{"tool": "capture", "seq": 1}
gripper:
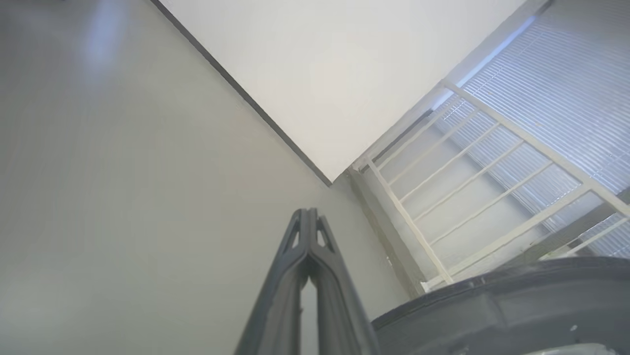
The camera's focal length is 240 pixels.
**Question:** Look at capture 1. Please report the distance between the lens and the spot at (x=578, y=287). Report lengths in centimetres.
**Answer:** It's about 20.0 centimetres away.

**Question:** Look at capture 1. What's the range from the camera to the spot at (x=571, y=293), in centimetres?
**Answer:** 20.0 centimetres from the camera.

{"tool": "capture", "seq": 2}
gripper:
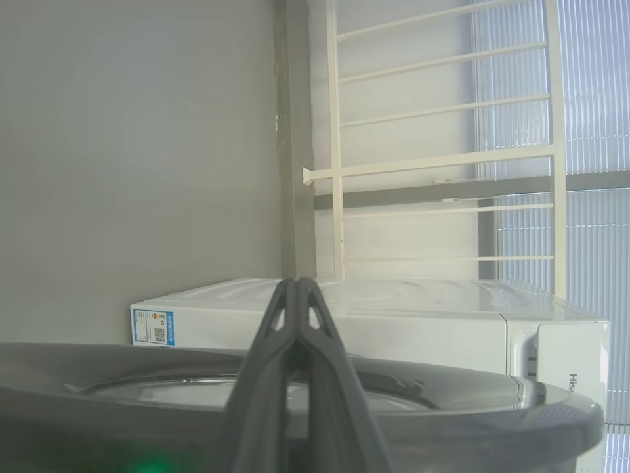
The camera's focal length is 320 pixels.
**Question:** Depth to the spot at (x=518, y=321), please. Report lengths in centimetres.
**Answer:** Somewhere near 40.1 centimetres.

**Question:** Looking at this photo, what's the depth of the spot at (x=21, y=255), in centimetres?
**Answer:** Approximately 44.6 centimetres.

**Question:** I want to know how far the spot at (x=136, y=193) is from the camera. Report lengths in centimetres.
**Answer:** 63.5 centimetres.

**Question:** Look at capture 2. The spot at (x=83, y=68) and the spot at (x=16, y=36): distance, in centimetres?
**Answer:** They're about 10.4 centimetres apart.

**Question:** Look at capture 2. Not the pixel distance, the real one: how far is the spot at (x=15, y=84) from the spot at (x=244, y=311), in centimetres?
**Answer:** Approximately 48.9 centimetres.

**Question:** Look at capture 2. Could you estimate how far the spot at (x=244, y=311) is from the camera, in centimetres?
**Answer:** Estimated at 53.7 centimetres.

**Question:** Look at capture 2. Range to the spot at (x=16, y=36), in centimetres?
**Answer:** Roughly 43.4 centimetres.

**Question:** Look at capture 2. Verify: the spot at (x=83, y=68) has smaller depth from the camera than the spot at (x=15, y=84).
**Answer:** no

